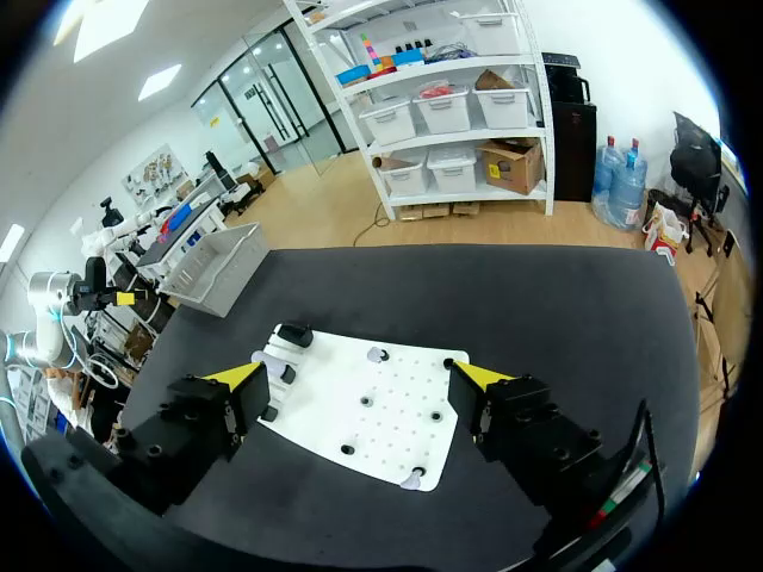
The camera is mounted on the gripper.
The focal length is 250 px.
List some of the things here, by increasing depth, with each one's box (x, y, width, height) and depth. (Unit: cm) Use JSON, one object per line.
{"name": "white perforated board", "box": [260, 331, 209, 160], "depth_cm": 25.1}
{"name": "gray plastic bin", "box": [161, 223, 108, 94], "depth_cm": 66.2}
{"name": "white storage bin", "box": [473, 88, 56, 41], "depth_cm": 92.5}
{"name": "white storage bin", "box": [412, 86, 59, 47], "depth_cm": 108.3}
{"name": "white metal shelf", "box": [367, 117, 179, 38], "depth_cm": 109.4}
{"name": "cardboard box", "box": [477, 138, 68, 56], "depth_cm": 114.9}
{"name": "white storage bin", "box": [359, 97, 57, 48], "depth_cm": 121.8}
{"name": "white storage bin", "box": [427, 147, 49, 46], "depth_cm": 136.0}
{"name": "white metal shelf", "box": [389, 176, 158, 31], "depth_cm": 139.9}
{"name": "cardboard box", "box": [453, 201, 27, 15], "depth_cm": 154.7}
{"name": "white storage bin", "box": [379, 150, 50, 47], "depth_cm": 158.5}
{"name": "cardboard box", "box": [423, 203, 28, 15], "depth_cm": 165.0}
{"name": "cardboard box", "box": [398, 205, 25, 15], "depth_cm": 174.8}
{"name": "cardboard box", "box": [236, 163, 39, 26], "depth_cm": 373.6}

